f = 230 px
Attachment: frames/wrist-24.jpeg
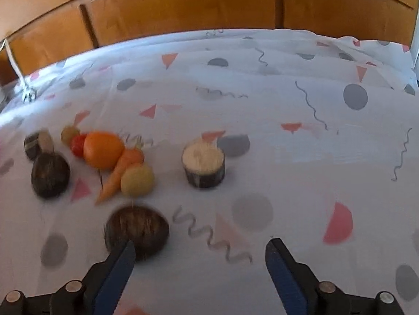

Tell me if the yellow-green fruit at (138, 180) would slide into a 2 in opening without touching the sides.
yes
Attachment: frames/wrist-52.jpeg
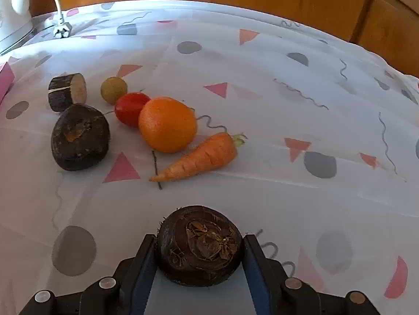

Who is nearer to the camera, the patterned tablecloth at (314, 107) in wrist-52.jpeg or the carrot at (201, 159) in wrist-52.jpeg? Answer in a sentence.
The carrot is closer.
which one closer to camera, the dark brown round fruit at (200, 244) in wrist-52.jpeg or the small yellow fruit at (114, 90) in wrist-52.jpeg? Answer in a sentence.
The dark brown round fruit is in front.
